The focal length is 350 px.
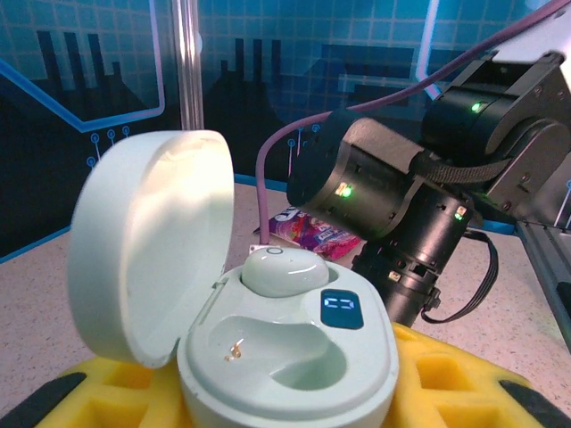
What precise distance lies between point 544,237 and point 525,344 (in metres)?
0.312

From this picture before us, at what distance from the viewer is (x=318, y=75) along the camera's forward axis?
2.319 ft

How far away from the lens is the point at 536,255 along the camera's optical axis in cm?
54.7

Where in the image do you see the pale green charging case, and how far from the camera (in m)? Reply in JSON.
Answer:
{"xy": [294, 358], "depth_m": 0.062}

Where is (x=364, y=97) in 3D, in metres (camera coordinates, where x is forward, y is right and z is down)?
(0.690, 0.157, -0.231)

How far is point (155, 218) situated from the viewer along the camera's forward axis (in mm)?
68

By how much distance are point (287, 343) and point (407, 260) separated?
0.179 meters

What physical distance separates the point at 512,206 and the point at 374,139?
0.094 meters

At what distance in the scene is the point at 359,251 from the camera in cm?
54.2

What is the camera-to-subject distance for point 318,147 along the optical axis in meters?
0.213

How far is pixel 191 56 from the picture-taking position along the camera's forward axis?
0.776m

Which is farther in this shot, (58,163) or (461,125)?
(58,163)

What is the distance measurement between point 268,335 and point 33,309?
17.85 inches

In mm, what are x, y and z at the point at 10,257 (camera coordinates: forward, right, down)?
(514, -412, 66)

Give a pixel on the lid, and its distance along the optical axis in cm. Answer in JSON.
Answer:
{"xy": [147, 242], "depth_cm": 6.4}

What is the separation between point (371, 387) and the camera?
0.052 m

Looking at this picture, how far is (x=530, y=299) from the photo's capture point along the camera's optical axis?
0.450 m

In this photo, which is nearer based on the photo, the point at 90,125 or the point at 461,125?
the point at 461,125

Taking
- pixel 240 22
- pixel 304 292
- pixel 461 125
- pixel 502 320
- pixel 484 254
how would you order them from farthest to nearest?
pixel 240 22 → pixel 484 254 → pixel 502 320 → pixel 461 125 → pixel 304 292
